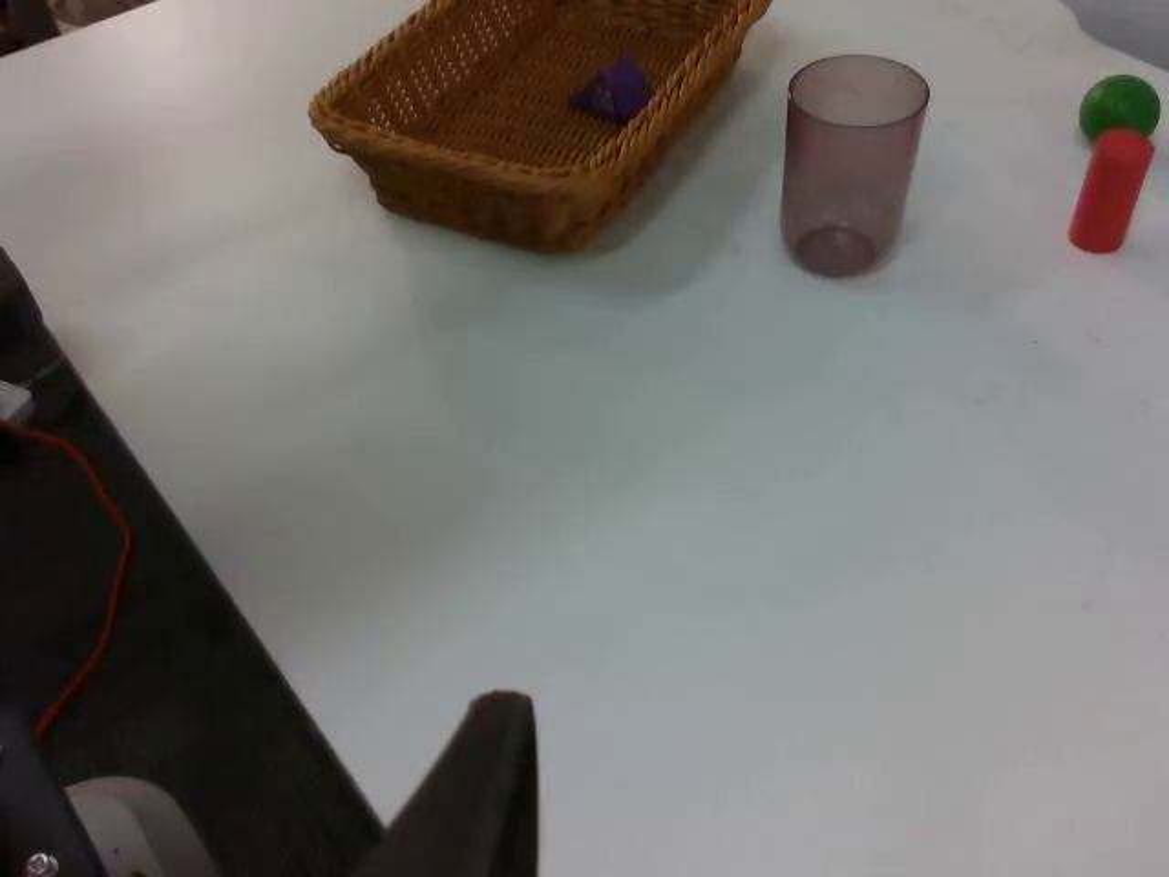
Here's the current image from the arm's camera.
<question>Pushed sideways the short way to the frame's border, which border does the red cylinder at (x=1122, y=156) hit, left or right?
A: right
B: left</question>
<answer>A: right</answer>
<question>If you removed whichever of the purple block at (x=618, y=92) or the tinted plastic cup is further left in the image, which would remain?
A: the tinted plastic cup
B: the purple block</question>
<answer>A: the tinted plastic cup</answer>
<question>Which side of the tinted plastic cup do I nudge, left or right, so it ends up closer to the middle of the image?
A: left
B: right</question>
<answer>B: right</answer>
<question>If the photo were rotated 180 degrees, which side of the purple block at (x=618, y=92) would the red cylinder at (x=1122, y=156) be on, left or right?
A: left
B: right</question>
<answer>A: left</answer>
